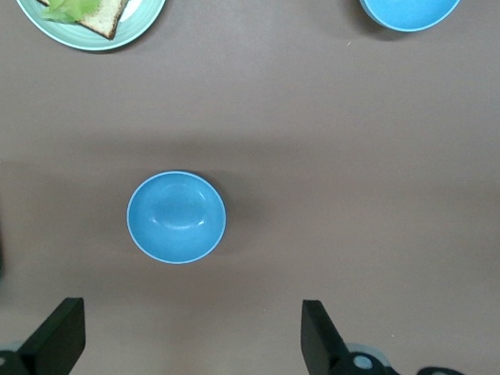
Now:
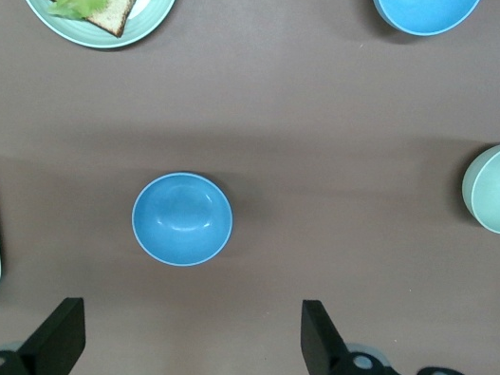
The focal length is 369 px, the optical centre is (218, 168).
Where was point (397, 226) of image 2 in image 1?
[390, 221]
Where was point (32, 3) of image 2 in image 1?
[25, 8]
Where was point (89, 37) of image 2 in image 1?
[82, 40]
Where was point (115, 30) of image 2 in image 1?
[107, 33]
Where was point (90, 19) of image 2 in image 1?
[82, 22]
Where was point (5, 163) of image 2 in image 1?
[2, 166]
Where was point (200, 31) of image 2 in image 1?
[190, 32]
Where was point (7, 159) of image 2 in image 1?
[3, 161]
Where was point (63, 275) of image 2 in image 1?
[61, 276]
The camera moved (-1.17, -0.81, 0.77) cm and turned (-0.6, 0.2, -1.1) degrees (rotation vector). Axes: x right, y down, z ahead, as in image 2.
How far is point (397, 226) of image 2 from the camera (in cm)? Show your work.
Match in image 1: (390, 221)
Lens distortion: small
Corrected for the turn = (390, 221) rotated by (0.6, -0.2, 1.1) degrees = (387, 220)
Parallax in x = 387 - 397 = -10 px
Pixels from centre = 387 - 218 = 169 px
Depth = (focal length * move right - pixels from centre * move ahead) / parallax = (369 * (-1.17) - 169 * 0.77) / (-10) = (-431.73 - 130.13) / (-10) = -561.86 / (-10) = 56.2 cm
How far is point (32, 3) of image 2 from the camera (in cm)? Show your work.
Match in image 1: (25, 8)
Lens distortion: small
Corrected for the turn = (25, 8) rotated by (0.6, -0.2, 1.1) degrees = (26, -1)
Parallax in x = 26 - 32 = -6 px, too small to triangulate
Depth: about 43.8 cm
